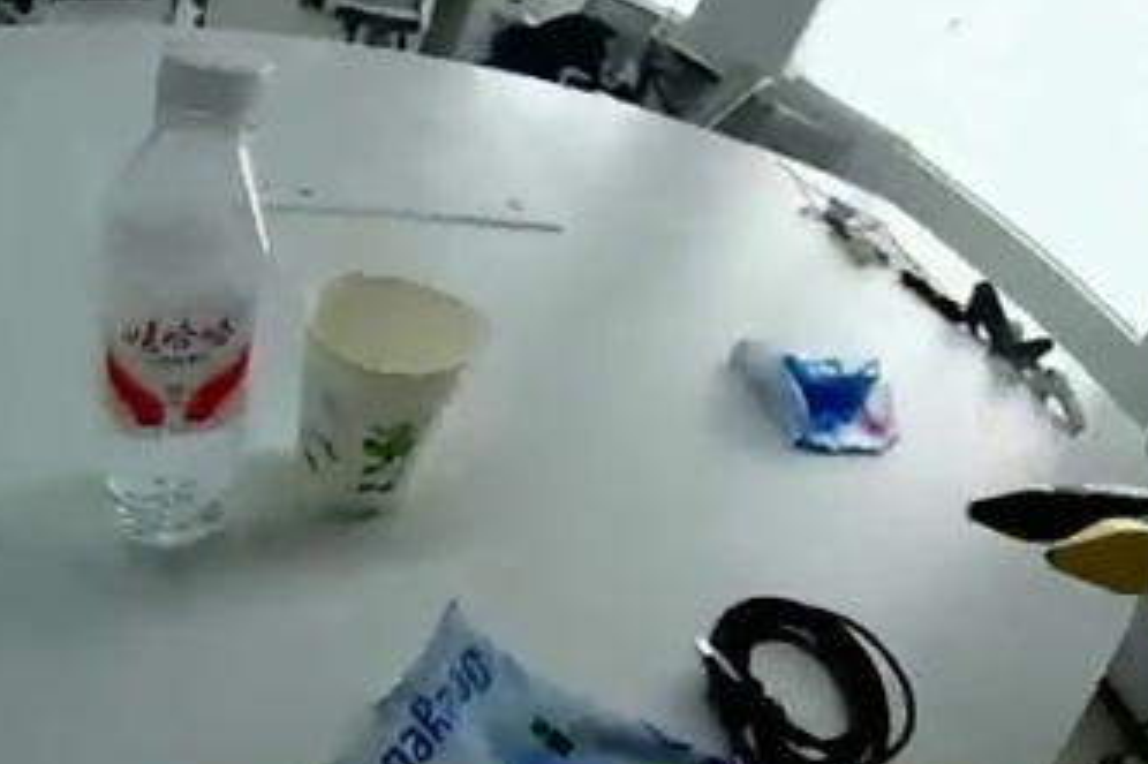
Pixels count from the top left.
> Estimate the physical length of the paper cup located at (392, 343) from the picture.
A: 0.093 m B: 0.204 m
A
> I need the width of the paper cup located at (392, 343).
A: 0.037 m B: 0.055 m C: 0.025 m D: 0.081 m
B
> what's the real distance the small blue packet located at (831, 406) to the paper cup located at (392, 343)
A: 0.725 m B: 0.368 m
B
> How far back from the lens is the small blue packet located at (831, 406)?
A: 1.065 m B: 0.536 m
B
